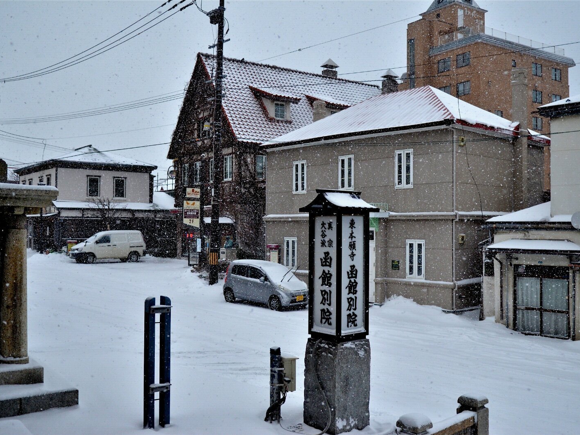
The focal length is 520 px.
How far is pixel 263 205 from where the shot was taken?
1208 inches

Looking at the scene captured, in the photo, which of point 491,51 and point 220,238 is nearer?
point 220,238

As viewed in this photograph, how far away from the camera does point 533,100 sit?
51617 millimetres

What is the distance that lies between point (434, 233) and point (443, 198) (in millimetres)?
1309

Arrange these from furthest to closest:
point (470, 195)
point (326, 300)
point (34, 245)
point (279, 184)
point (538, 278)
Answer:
point (34, 245) → point (279, 184) → point (470, 195) → point (538, 278) → point (326, 300)

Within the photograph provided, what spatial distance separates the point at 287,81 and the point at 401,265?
1951 cm

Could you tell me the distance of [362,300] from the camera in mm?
7498

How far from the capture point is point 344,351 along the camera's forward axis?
7.00 metres

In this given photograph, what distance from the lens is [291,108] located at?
33.3 m

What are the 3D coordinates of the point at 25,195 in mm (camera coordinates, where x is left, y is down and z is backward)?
(3893, -327, -7687)

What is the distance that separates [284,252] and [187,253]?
14.4 m

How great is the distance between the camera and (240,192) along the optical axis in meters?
30.6

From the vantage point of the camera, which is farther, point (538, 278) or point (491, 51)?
point (491, 51)

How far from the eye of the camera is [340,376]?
6912mm

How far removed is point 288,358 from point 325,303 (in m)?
0.99

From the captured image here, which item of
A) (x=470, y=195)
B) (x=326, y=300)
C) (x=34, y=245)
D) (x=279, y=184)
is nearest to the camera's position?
(x=326, y=300)

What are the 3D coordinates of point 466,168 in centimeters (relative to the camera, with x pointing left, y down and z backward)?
(-657, -183, -1905)

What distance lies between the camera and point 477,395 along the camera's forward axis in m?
7.48

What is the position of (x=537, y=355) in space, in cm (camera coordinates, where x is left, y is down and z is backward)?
(-640, 357, -1323)

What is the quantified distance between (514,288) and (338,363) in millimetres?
11820

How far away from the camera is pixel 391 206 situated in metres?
20.3

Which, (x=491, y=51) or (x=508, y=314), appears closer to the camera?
(x=508, y=314)

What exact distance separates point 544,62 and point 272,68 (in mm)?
32969
